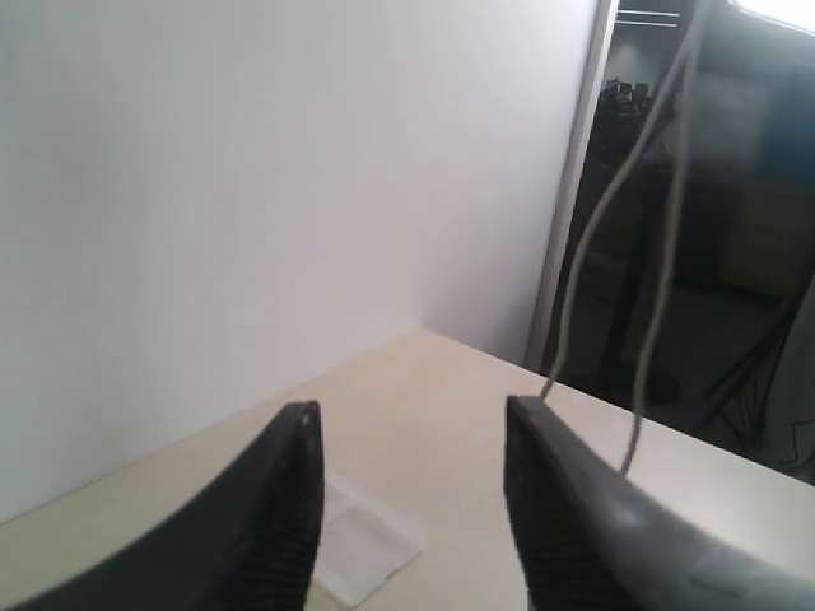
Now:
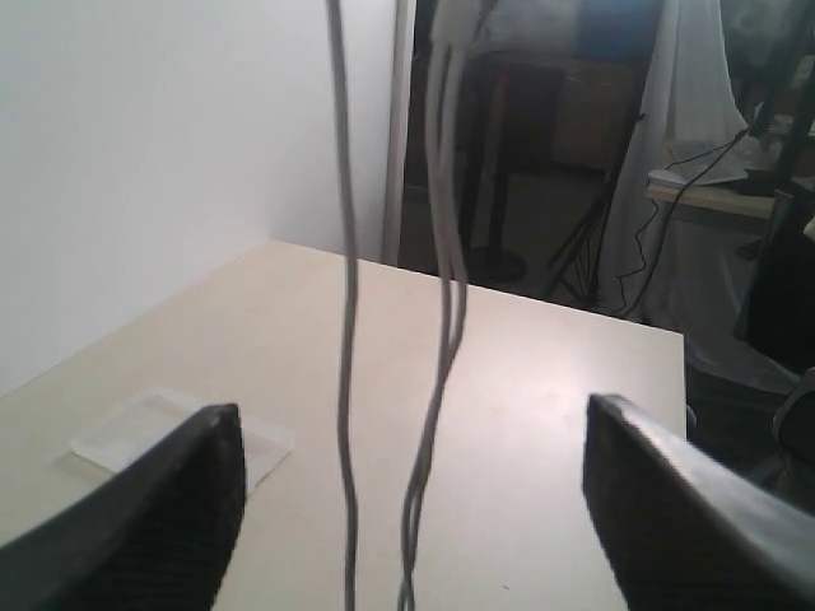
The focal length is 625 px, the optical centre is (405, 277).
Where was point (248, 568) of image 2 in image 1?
out of view
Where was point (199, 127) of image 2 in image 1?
[379, 223]
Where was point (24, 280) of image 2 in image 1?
[216, 342]
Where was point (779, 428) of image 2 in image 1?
out of view
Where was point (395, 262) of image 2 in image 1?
[537, 369]
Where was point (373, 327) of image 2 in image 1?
hidden
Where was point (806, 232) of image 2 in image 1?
out of view
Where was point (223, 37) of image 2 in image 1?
[412, 147]
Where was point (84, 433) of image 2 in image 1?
hidden
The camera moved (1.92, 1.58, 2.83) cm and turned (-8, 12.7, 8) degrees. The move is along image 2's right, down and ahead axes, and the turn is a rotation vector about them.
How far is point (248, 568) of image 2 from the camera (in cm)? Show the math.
In image 1: out of view, so can't triangulate
Depth ≈ 51.0 cm
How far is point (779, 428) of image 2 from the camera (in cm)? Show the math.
In image 1: out of view, so can't triangulate
Depth ≈ 49.0 cm
